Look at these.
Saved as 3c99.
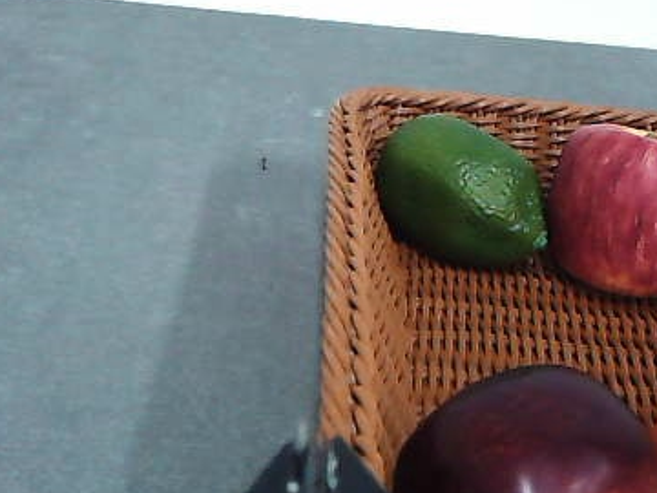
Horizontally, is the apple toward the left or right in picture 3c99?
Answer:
right
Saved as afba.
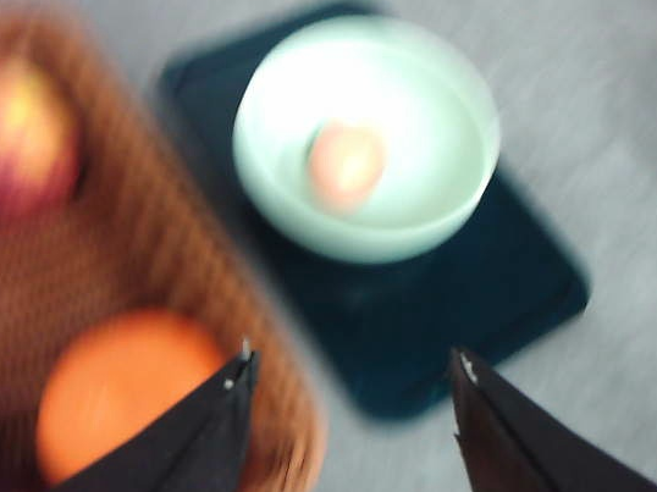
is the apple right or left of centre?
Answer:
left
